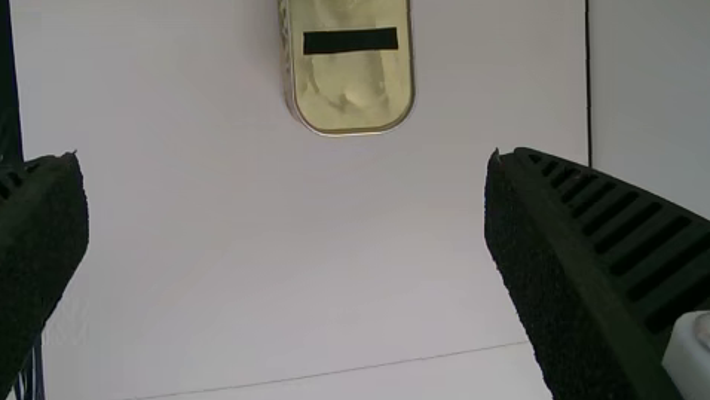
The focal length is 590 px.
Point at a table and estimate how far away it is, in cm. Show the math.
Position in the image: (180, 220)
Opposite edges: (24, 130), (585, 130)
Size in the image = 585 - 24 = 561 px
Actual size: about 29.6 cm
Depth = focal length * actual size / size in the image = 590 * 29.6 / 561 = 31.1 cm
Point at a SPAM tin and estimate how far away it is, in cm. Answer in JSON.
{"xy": [351, 94], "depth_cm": 25.7}
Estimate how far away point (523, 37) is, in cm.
32.0
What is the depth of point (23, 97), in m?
0.276
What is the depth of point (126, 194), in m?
0.287
